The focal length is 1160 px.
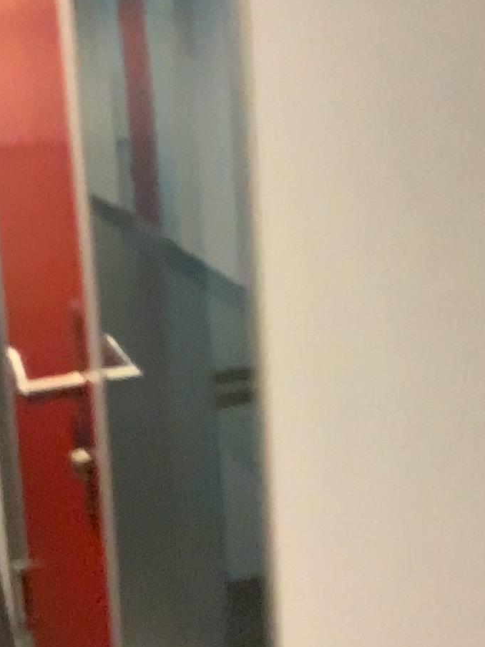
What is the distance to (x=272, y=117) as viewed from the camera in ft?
1.56

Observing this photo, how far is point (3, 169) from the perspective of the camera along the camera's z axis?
51.5 inches

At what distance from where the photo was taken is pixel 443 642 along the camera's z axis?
15.0 inches

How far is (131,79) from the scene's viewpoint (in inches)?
37.2

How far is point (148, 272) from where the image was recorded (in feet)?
3.17

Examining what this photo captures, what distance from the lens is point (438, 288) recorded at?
356mm

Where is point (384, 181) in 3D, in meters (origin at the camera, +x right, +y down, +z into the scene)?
(0.05, -0.05, 0.39)

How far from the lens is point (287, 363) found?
0.48m

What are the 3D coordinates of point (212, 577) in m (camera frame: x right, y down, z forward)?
(-0.02, 0.22, 1.01)

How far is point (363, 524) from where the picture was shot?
0.44 m

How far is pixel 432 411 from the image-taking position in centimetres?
37

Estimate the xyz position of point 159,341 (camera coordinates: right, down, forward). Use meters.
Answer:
(-0.07, 0.02, 0.98)
